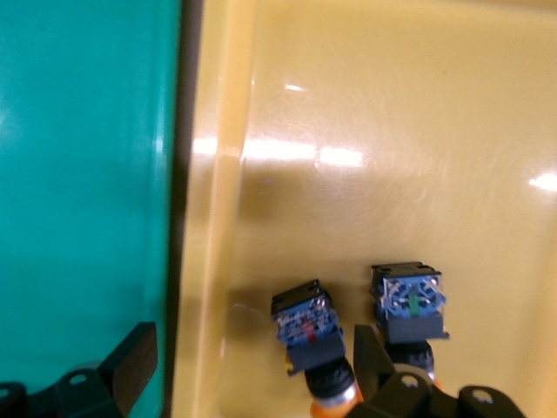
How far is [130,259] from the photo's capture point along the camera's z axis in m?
0.208

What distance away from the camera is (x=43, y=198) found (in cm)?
20.3

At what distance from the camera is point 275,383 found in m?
0.222

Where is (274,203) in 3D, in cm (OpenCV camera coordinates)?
(-0.4, -0.4, 20.7)

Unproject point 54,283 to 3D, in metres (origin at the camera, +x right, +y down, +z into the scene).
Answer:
(-0.142, 0.046, 0.209)

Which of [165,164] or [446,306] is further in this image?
[446,306]

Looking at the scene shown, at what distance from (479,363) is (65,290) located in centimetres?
27.4

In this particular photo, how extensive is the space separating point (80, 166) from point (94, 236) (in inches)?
1.69

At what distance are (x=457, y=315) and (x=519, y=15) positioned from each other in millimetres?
186

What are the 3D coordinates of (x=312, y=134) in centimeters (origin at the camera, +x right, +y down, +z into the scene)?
(1.9, -4.6, 20.2)

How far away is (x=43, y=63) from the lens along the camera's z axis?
0.195 m

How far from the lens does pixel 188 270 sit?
0.191 metres

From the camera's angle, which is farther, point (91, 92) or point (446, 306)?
point (446, 306)

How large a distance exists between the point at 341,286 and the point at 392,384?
112 millimetres

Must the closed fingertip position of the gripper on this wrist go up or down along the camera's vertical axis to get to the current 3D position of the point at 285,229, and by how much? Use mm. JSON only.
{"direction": "up", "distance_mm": 48}

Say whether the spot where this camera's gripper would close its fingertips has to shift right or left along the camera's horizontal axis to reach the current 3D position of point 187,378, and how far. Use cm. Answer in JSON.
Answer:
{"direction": "left", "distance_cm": 4.4}

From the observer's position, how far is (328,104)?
7.88 inches

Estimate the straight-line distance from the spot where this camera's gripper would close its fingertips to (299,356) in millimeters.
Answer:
44

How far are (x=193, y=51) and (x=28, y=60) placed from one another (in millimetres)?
96

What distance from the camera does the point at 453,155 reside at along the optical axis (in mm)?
206

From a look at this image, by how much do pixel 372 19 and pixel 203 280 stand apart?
0.180m

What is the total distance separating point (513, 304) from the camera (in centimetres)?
21.9

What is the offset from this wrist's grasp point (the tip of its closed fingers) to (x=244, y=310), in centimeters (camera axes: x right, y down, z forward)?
(-1.2, 0.4, 5.1)

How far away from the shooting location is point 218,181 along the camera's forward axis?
0.623 feet
